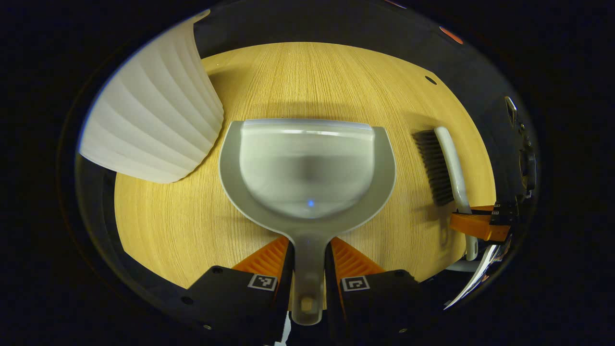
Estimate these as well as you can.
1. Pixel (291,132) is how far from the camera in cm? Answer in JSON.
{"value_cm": 17.1}
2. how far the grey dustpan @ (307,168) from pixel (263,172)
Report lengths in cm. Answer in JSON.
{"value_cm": 5.0}
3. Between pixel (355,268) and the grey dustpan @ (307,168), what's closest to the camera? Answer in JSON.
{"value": "pixel (355,268)"}
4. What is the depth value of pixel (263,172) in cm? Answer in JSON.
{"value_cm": 16.4}
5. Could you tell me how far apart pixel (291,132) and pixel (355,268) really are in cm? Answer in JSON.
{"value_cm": 16.4}
